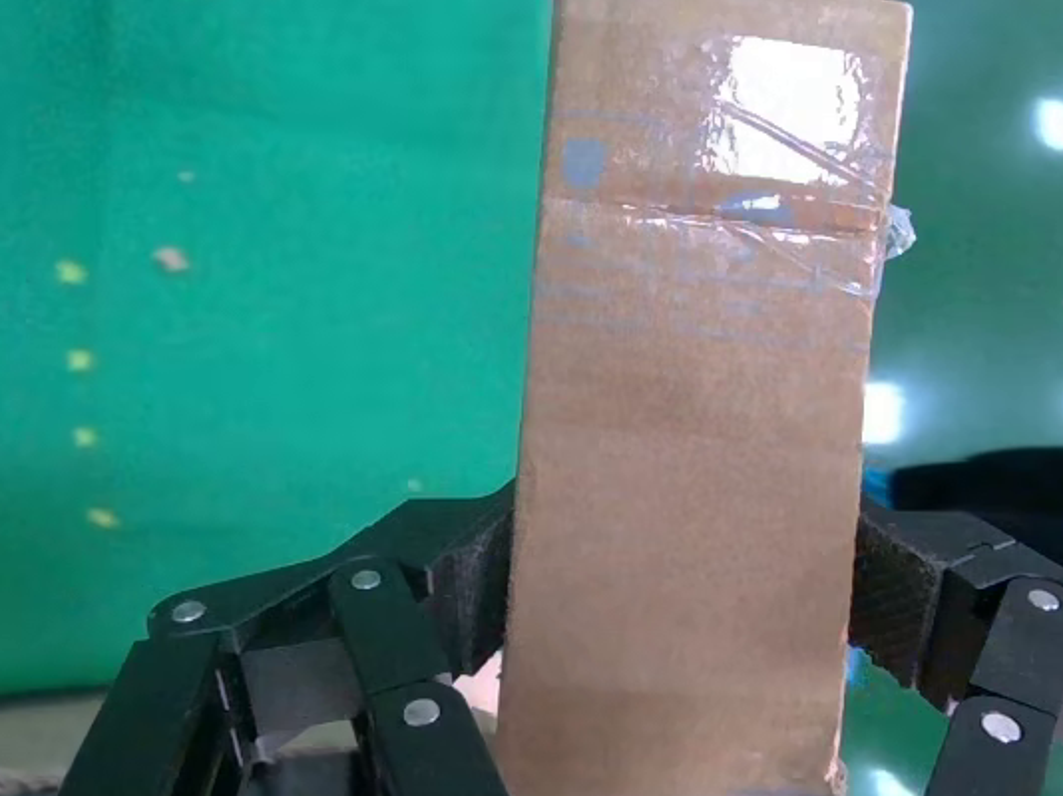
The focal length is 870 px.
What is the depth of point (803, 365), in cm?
12.6
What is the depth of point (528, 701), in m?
0.129
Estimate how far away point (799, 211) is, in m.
0.124
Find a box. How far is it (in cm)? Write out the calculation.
Location: (729, 68)
Edges: (526, 395), (858, 422)
Span in the image = √((858 − 526)² + (422 − 395)²) = 333 px
Actual span ≈ 4.8 cm
Distance = focal length × actual span ÷ span in the image = 870 × 4.8 ÷ 333 = 12.5 cm
